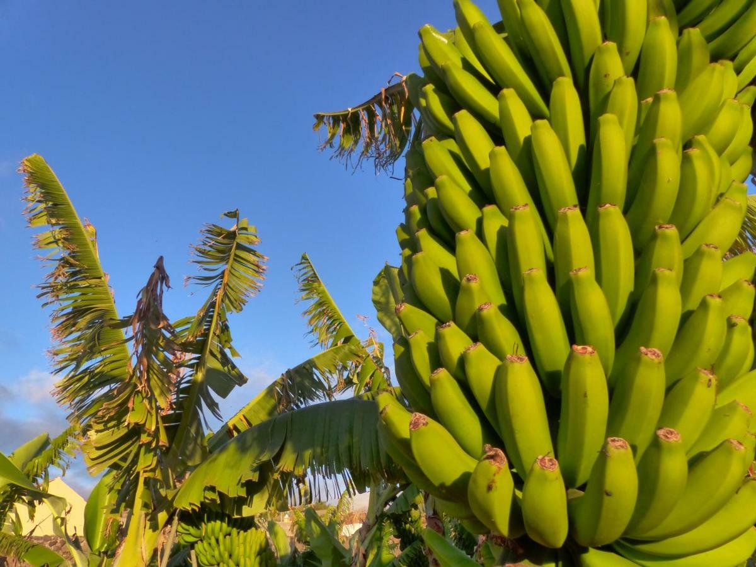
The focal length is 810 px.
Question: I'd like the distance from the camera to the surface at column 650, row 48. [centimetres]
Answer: 85.2 cm

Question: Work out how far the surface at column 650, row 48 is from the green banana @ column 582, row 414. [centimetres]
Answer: 41.8 cm

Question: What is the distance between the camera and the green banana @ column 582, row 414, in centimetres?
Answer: 66.1 cm

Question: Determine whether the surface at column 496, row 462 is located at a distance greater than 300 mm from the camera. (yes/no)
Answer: Yes

